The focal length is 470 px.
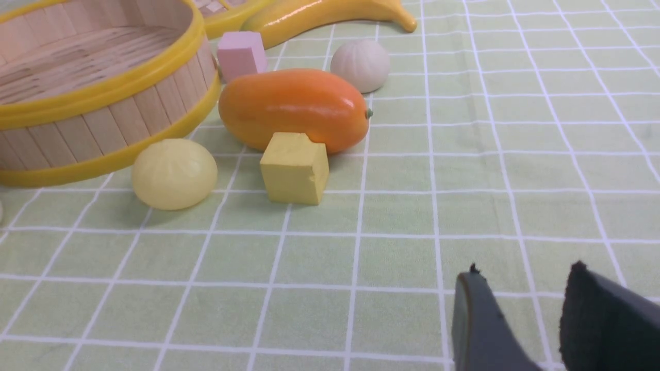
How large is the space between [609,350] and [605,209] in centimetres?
23.4

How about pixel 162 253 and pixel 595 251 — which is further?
pixel 162 253

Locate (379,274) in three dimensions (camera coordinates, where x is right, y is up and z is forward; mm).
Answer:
(23, -47, 271)

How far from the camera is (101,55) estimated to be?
431 millimetres

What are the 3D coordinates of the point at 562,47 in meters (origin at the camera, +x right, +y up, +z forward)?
(0.207, 0.137, 0.439)

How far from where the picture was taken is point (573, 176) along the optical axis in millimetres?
313

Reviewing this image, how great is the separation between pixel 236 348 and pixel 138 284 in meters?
0.082

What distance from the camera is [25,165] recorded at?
0.345 metres

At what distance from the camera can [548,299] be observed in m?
0.249

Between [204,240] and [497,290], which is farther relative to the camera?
[204,240]

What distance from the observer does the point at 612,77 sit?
0.394 meters

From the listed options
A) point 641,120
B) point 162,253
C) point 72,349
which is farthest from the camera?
point 641,120

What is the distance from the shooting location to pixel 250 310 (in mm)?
262

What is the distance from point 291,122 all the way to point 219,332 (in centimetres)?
14.3

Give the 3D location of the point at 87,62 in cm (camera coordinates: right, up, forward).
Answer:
(-22.8, 11.9, 42.4)

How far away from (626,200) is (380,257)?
15.9 centimetres

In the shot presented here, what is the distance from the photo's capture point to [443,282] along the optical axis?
263mm

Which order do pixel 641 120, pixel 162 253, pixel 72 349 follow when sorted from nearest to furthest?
pixel 72 349
pixel 162 253
pixel 641 120

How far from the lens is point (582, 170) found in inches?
12.50

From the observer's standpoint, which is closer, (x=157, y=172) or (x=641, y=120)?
(x=157, y=172)

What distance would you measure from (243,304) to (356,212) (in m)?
0.093

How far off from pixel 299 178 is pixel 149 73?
0.451ft

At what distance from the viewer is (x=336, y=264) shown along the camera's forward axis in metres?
0.279
